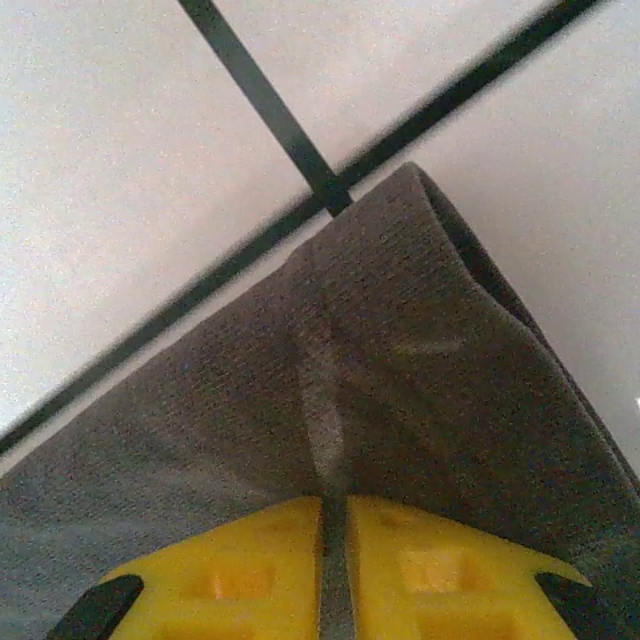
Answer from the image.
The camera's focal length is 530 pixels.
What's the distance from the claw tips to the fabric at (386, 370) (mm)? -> 31
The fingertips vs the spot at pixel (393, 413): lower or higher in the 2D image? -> lower
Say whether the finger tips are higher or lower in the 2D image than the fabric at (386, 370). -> lower
